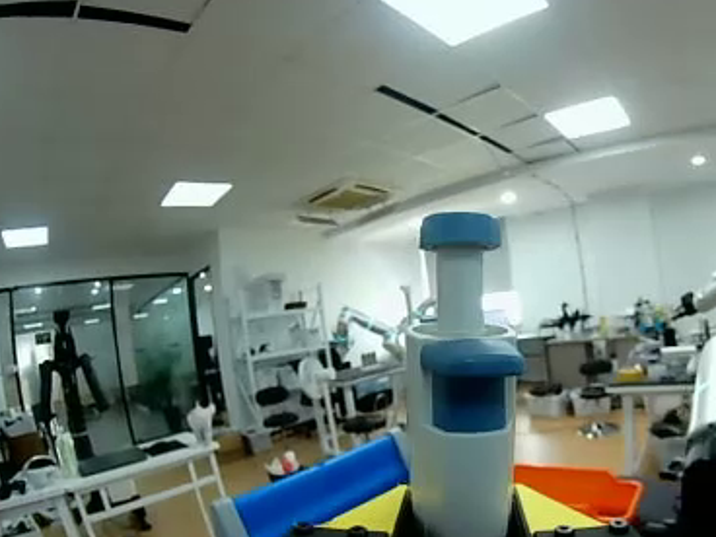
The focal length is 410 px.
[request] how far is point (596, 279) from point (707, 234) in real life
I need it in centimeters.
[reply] approx 162.5 cm
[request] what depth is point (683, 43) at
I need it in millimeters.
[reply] About 1645 mm.
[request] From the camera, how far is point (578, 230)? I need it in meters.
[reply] It's roughly 4.898 m from the lens.
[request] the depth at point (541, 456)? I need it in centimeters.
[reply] Approximately 259.0 cm.
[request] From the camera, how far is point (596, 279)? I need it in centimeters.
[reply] Estimated at 470.6 cm.
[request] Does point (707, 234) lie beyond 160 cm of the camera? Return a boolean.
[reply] true
